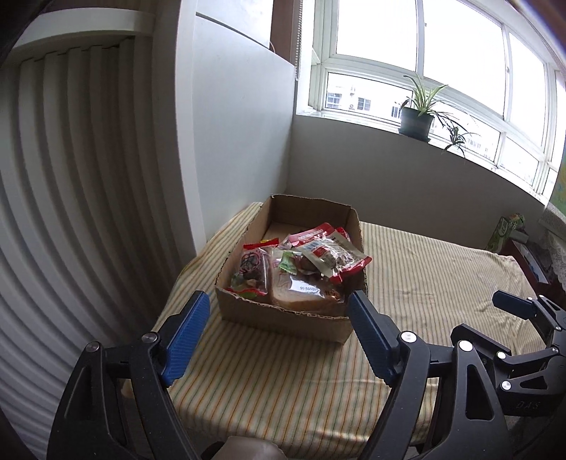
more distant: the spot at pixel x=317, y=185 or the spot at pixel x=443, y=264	spot at pixel x=317, y=185
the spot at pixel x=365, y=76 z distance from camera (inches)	44
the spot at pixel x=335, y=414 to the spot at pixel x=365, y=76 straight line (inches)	66
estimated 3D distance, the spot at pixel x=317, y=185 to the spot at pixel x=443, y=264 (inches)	24
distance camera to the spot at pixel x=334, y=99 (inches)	51
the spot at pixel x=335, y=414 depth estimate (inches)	6
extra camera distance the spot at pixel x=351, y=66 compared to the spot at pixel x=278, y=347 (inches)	33
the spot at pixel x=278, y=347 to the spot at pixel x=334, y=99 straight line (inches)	62
